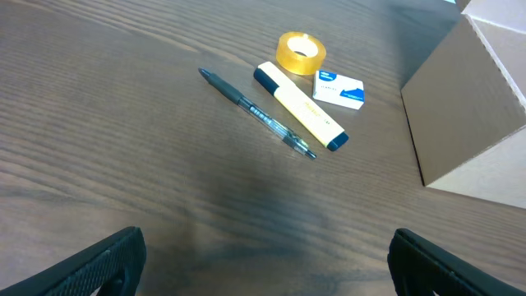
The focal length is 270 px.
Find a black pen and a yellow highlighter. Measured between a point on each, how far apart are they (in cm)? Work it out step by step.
Black pen: at (231, 93), depth ≈ 25.5 cm
Yellow highlighter: at (307, 112), depth ≈ 25.5 cm
Offset across the image ≈ 7.5 cm
Depth offset = 25.5 − 25.5 = 0.0 cm
Straight-line distance = √(offset across the image² + depth offset²) = √(7.5² + 0.0²) = 7.5 cm
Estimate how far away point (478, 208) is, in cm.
25.2
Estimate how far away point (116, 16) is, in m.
0.29
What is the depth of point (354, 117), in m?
0.28
